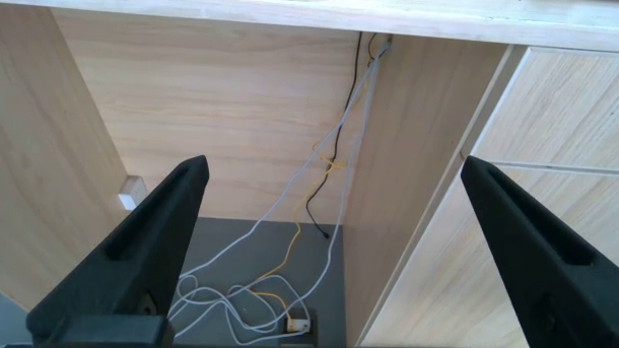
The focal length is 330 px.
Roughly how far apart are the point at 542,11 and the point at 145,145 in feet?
3.344

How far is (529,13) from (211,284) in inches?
42.39

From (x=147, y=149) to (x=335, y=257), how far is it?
69.9cm

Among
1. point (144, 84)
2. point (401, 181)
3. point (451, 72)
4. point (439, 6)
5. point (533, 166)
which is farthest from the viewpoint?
point (144, 84)

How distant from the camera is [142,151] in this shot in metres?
1.045

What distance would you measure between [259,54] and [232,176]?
1.428 ft

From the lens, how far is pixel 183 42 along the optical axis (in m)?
0.795

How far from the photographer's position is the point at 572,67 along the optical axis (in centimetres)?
26.7

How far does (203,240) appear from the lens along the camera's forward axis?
119.5 centimetres

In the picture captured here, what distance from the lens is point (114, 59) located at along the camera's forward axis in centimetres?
83.1

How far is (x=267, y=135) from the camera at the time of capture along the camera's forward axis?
0.980 meters

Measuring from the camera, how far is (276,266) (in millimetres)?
1137

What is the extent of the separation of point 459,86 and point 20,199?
0.852 metres

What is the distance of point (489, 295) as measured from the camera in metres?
0.564

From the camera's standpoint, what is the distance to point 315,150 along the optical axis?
3.310ft

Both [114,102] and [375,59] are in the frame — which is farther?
[114,102]

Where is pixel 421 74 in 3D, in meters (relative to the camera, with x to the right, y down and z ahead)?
(0.165, -0.145, 0.493)

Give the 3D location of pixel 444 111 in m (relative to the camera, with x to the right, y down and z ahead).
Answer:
(0.159, -0.073, 0.393)

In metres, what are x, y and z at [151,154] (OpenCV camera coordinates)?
(-0.486, -0.059, 1.051)

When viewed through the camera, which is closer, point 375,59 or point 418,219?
point 418,219

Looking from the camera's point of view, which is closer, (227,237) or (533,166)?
(533,166)

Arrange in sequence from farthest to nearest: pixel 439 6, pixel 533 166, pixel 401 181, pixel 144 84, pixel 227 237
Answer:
pixel 227 237
pixel 144 84
pixel 401 181
pixel 533 166
pixel 439 6

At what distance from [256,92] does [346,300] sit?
672mm
